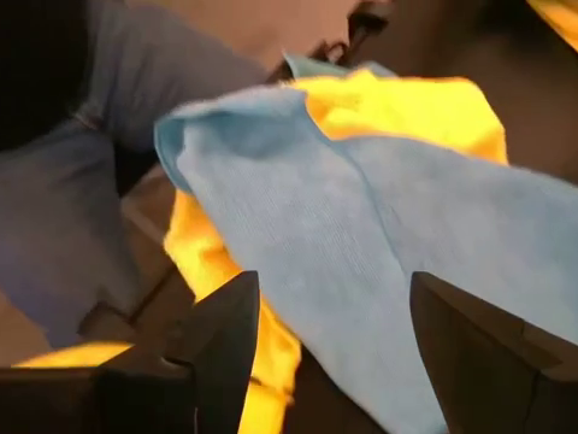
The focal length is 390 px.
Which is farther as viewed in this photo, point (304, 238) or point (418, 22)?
point (418, 22)

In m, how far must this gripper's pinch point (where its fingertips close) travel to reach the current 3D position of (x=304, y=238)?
0.109

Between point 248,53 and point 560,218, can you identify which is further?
point 248,53

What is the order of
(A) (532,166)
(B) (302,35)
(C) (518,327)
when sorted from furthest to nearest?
(B) (302,35) → (A) (532,166) → (C) (518,327)

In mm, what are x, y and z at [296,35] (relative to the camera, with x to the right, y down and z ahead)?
(31, -702, 1513)

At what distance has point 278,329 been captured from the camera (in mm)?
226

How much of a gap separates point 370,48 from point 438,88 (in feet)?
0.338

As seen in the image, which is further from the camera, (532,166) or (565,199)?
(532,166)

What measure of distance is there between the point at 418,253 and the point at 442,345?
0.545 feet

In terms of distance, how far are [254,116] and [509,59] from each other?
10.06 inches

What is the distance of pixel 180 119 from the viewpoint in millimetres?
251

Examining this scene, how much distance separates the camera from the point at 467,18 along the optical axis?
0.373m

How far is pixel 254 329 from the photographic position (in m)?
0.096

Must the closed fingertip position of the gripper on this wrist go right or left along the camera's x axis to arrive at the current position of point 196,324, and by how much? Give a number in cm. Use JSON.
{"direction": "left", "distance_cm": 3.1}

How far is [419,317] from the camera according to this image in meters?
0.098

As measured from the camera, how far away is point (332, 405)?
242mm

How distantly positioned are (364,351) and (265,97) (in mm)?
161

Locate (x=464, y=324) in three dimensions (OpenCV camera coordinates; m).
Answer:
(0.035, 0.022, 0.077)

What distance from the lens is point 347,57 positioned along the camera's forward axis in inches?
14.62

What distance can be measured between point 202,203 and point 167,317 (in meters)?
0.104

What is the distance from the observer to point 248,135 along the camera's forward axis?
0.253 metres

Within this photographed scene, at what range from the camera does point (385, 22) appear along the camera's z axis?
1.256ft

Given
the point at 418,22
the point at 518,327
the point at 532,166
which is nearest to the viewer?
the point at 518,327

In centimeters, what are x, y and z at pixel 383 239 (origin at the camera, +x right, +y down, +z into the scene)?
(5.5, 1.3, 22.5)

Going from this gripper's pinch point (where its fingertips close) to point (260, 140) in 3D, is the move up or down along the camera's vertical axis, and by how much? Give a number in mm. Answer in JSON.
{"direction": "up", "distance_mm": 69}

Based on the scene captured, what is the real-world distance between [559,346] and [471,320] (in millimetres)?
15

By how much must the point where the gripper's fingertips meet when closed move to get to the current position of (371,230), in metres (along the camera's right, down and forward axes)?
(0.033, -0.011, 0.113)
